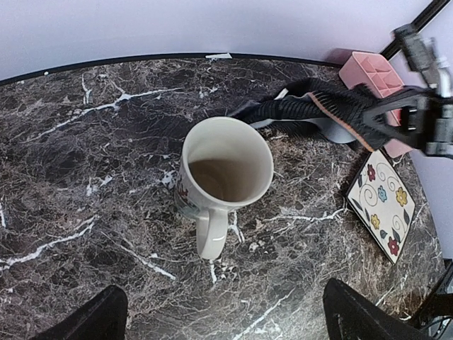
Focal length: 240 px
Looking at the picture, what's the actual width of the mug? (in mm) 70 millimeters
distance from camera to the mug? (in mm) 323 millimeters
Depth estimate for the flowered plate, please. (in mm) 460 millimeters
